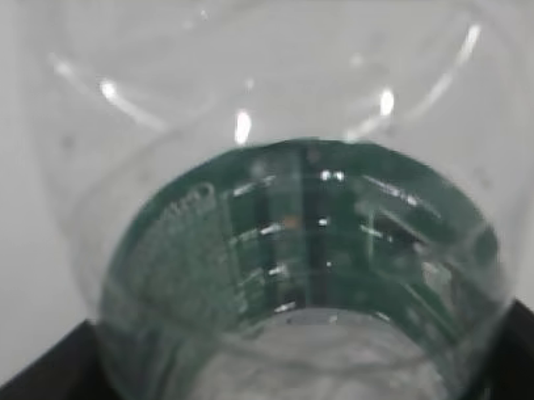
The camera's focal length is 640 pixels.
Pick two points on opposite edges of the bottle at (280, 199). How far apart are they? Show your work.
Real size ≈ 17.3 cm
Endpoints: (51, 199), (533, 199)
Size in pixels = 533 - 51 = 482 px
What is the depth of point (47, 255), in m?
0.211
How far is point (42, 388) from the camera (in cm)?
8.4
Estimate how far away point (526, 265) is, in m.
0.195
